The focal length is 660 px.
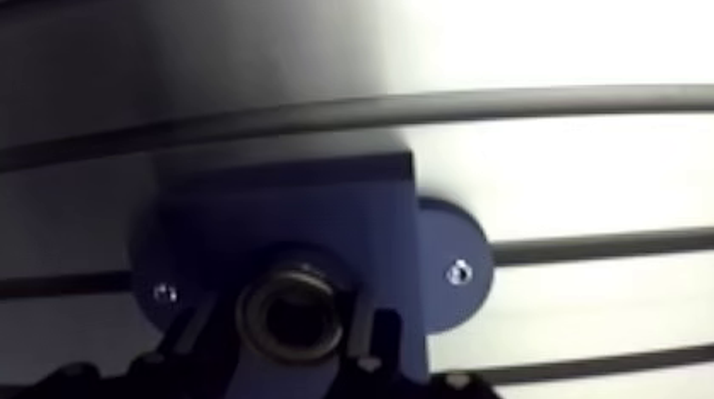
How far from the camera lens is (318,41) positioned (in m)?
0.185

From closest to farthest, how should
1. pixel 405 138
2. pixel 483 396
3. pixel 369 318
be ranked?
1. pixel 483 396
2. pixel 369 318
3. pixel 405 138

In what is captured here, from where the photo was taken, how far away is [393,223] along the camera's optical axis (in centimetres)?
17.9

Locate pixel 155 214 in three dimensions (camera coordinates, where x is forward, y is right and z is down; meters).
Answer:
(0.195, -0.062, 0.004)

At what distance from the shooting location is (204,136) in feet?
0.664

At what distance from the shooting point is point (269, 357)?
18.1cm

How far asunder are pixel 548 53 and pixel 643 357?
0.123m

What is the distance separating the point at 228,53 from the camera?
0.188 metres

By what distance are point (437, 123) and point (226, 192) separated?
0.065 m

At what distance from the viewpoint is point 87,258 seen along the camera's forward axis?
0.216 meters

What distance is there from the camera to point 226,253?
0.606ft

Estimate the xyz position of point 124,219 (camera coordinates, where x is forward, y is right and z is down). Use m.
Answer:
(0.210, -0.078, 0.006)

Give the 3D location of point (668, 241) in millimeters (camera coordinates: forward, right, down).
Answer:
(207, 107, 13)

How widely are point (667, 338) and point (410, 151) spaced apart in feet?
0.391

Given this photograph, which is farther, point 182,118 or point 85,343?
point 85,343

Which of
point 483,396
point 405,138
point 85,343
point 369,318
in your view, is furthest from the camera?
point 85,343

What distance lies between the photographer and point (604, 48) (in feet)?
0.592

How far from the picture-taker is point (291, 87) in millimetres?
191

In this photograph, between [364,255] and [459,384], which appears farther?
[364,255]

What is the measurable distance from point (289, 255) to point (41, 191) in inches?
3.86

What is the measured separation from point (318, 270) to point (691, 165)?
0.405 feet

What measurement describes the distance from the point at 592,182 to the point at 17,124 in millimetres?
190

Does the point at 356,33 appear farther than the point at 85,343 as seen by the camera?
No
